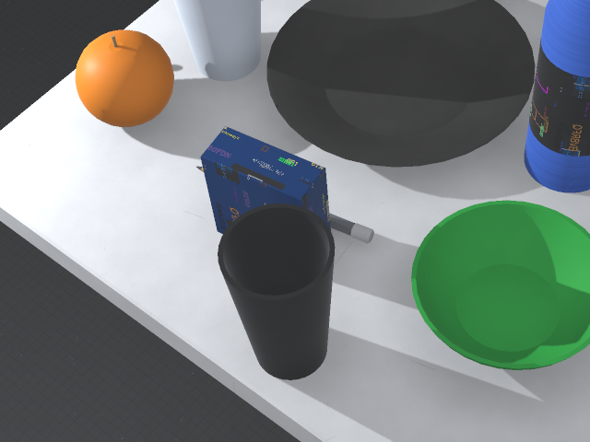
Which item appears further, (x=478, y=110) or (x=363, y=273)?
(x=478, y=110)

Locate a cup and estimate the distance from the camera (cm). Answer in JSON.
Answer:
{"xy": [277, 267], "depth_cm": 67.1}

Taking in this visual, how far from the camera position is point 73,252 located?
0.760 m

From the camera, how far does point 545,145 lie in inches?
28.82

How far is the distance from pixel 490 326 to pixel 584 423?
0.273 feet

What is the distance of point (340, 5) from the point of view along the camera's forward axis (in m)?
0.863

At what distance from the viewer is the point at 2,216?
806mm

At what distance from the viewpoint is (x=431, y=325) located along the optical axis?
2.176ft

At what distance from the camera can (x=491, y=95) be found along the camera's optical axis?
0.804m

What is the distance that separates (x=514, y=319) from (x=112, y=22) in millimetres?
1244

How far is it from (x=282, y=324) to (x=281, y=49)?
0.941 feet

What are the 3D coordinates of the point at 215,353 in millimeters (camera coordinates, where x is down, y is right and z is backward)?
(85, -51, -704)

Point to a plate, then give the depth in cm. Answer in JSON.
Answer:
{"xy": [400, 77], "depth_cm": 82.9}

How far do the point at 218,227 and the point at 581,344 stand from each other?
25.7 centimetres

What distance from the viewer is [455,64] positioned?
83.3 centimetres

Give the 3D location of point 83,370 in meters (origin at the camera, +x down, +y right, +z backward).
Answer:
(0.193, -0.273, -1.411)

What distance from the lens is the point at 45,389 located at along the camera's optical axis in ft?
4.589

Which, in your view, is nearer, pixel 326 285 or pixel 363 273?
pixel 326 285

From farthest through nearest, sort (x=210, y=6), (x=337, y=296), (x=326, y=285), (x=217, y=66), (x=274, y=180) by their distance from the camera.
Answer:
(x=217, y=66), (x=210, y=6), (x=337, y=296), (x=274, y=180), (x=326, y=285)
